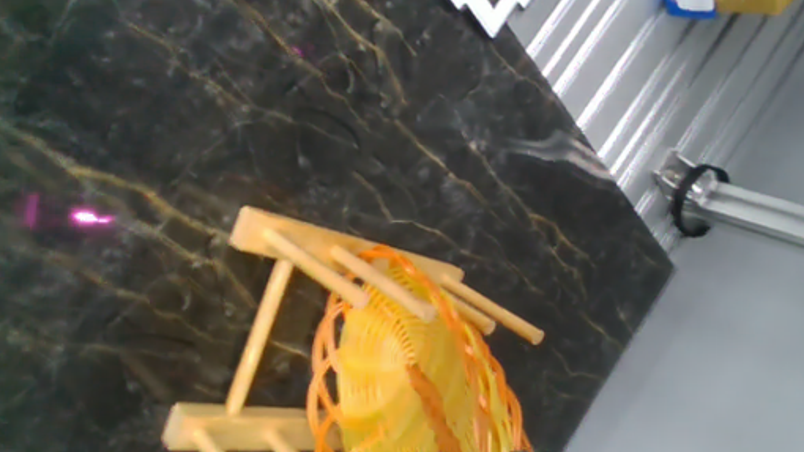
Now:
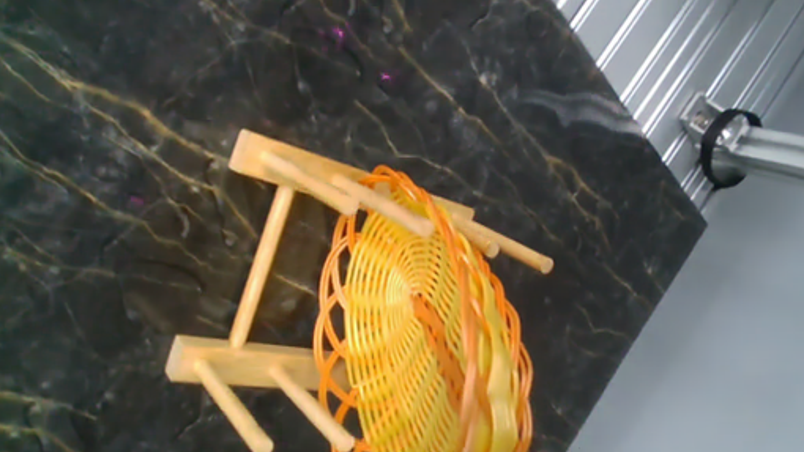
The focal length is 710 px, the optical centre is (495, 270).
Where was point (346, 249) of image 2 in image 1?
[340, 314]
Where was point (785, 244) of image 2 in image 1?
[747, 281]
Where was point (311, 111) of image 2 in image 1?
[310, 184]
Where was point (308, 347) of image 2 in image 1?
[301, 409]
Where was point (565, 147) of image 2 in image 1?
[547, 204]
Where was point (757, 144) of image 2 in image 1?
[725, 200]
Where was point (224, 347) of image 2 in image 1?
[222, 415]
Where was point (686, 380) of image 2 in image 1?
[652, 411]
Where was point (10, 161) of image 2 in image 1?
[17, 248]
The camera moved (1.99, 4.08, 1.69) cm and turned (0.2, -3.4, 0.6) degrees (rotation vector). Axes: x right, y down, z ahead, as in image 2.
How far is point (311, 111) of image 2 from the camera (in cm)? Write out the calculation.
Match in image 1: (310, 184)
Lens distortion: small
Corrected for the turn = (310, 184) rotated by (-0.2, 3.4, -0.6) degrees = (354, 189)
Disparity in y = 189 - 111 = 78 px
Pixels from centre = 189 - 270 = -81 px
Depth = (focal length * move down - pixels from centre * move ahead) / disparity = (710 * 4.08 - (-81) * 1.69) / 78 = (2896.8 - (-136.89)) / 78 = 3033.69 / 78 = 38.9 cm
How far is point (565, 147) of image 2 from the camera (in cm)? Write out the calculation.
Match in image 1: (547, 204)
Lens distortion: small
Corrected for the turn = (547, 204) rotated by (-0.2, 3.4, -0.6) degrees = (589, 205)
Disparity in y = 205 - 147 = 58 px
Pixels from centre = 205 - 270 = -65 px
Depth = (focal length * move down - pixels from centre * move ahead) / disparity = (710 * 4.08 - (-65) * 1.69) / 58 = (2896.8 - (-109.85)) / 58 = 3006.65 / 58 = 51.8 cm
